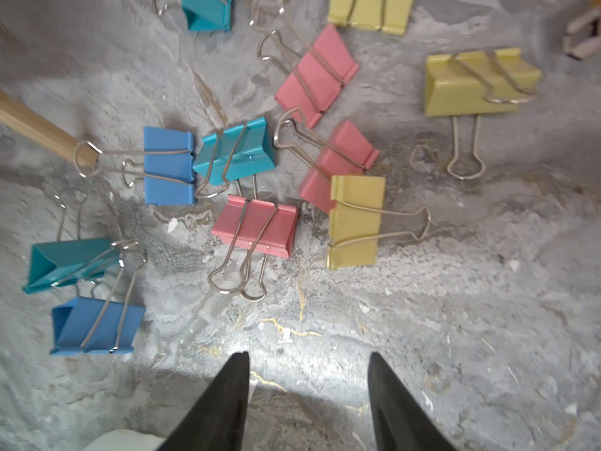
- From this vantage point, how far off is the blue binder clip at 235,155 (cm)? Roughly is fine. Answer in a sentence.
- The depth of the blue binder clip at 235,155 is 17 cm.
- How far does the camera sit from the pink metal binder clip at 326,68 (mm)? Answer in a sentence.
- The pink metal binder clip at 326,68 sits 160 mm from the camera.
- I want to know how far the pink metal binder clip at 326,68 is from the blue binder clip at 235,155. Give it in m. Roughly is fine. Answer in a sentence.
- Going straight from the pink metal binder clip at 326,68 to the blue binder clip at 235,155 covers 0.08 m.
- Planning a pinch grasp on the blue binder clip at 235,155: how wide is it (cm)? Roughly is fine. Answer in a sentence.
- For the blue binder clip at 235,155, the width is 3 cm.
